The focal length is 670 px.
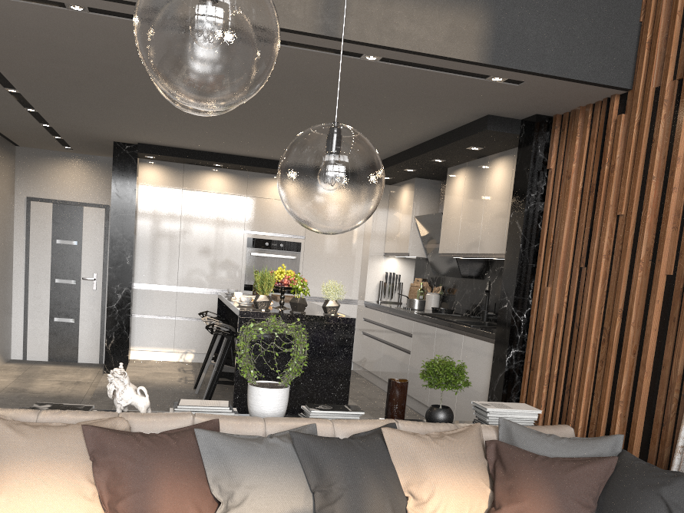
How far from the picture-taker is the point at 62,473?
2479mm

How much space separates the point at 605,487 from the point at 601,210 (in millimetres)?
1761

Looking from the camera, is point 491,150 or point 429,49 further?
point 491,150

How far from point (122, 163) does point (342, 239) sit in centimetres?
267

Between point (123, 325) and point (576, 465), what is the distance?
5738mm

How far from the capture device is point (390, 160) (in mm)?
6824

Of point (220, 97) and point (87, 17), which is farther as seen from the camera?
point (87, 17)

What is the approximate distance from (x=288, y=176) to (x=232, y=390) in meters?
5.32

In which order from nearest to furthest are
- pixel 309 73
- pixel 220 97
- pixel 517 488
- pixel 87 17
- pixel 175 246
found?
pixel 220 97 → pixel 517 488 → pixel 87 17 → pixel 309 73 → pixel 175 246

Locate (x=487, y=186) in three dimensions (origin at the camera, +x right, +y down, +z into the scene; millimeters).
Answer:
(1200, -564, 5696)

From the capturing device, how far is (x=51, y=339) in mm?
8546

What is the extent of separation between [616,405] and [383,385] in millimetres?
3826

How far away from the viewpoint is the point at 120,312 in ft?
24.4

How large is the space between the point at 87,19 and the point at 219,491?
2447 mm

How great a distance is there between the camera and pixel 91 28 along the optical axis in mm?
3697

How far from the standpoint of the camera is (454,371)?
3602mm

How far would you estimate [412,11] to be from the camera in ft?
11.8

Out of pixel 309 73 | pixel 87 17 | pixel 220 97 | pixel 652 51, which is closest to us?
pixel 220 97

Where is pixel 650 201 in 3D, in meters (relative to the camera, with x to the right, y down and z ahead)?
(1.62, -0.28, 3.62)

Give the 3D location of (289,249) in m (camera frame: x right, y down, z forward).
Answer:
(-0.63, -0.07, 8.24)

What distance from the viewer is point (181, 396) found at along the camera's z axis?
19.6ft

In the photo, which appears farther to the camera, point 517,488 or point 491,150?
point 491,150

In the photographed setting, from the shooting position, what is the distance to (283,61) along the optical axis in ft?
13.0
